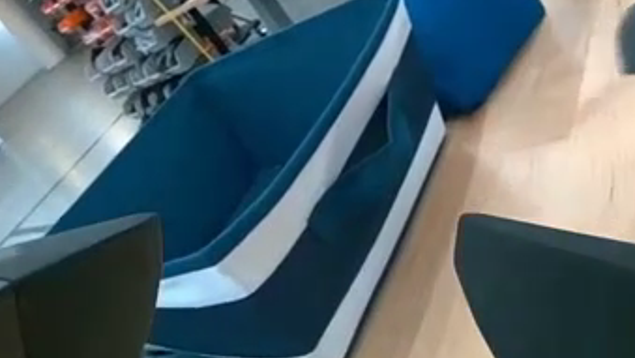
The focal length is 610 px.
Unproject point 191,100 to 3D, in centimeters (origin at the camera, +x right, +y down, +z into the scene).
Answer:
(-12.8, -8.0, 60.4)

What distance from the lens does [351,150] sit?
0.37 m

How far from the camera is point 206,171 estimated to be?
594 mm

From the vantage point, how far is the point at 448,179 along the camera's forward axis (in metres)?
0.47

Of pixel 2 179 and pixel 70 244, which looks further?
pixel 2 179

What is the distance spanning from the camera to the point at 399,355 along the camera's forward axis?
373 mm

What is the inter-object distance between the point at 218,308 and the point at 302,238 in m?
0.06

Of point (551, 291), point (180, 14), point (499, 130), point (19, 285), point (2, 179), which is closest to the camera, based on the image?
point (19, 285)

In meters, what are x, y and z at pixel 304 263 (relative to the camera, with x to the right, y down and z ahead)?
(-0.008, 0.047, 0.348)

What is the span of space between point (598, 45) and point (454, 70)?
4.26 inches

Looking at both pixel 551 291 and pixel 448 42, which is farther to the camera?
pixel 448 42

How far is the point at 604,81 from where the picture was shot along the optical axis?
44.8 cm

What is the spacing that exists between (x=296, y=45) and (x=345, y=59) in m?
0.05

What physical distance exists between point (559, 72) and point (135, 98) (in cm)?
330.2

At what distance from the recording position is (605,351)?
7.5cm

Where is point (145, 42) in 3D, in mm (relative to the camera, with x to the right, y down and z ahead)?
(-886, -702, 3008)

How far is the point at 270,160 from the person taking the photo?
625 mm

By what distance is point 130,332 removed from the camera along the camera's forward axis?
8.5 cm

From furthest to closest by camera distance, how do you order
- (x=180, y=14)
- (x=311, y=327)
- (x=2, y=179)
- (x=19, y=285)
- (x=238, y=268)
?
1. (x=2, y=179)
2. (x=180, y=14)
3. (x=311, y=327)
4. (x=238, y=268)
5. (x=19, y=285)

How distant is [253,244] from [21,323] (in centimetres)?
25.7

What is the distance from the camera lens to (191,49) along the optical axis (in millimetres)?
3032

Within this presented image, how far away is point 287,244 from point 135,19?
2.85 metres

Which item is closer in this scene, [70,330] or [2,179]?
[70,330]
